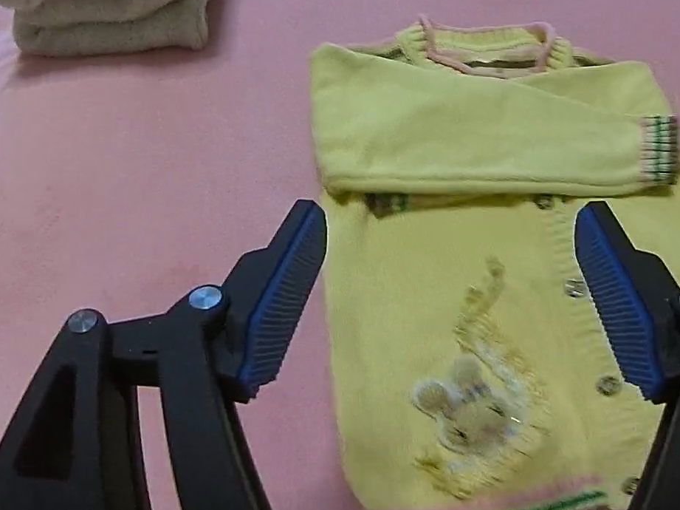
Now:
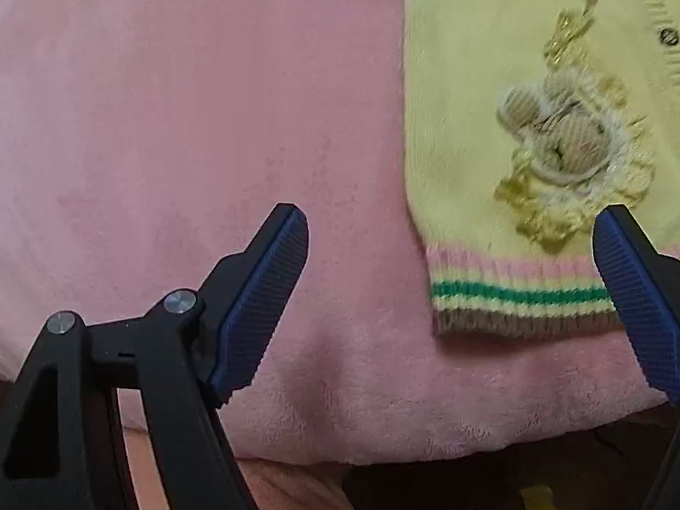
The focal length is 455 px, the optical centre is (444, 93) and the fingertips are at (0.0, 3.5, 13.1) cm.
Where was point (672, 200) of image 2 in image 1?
[567, 446]
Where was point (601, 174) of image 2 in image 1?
[502, 441]
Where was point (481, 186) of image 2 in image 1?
[402, 461]
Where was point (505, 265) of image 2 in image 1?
out of view
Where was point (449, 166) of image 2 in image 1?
[375, 452]
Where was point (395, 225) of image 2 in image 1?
[339, 497]
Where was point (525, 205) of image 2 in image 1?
[437, 474]
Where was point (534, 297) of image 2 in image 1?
out of view
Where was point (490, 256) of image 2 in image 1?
out of view
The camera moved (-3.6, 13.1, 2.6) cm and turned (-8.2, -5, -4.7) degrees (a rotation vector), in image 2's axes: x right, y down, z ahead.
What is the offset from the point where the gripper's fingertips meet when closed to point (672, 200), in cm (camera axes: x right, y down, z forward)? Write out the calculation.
Same point in image 1: (567, 446)
Lens distortion: too large to triangulate
Estimated depth ≈ 19.6 cm
Right of the camera ≈ 11.0 cm
Down from the camera ≈ 5.2 cm
From the fingertips = (right, down, depth) - fingertips = (11.0, 5.2, 19.6) - (0.0, 3.5, 13.1) = (11.0, 1.7, 6.5) cm
Would the fingertips close on that exact spot? no
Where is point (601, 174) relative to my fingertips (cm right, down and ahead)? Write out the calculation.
Same point in image 1: (502, 441)
Lens distortion: too large to triangulate
Estimated depth ≈ 19.8 cm
Right of the camera ≈ 7.2 cm
Down from the camera ≈ 3.7 cm
From the fingertips = (right, down, depth) - fingertips = (7.2, 3.7, 19.8) - (0.0, 3.5, 13.1) = (7.2, 0.2, 6.7) cm
Would the fingertips close on that exact spot? no
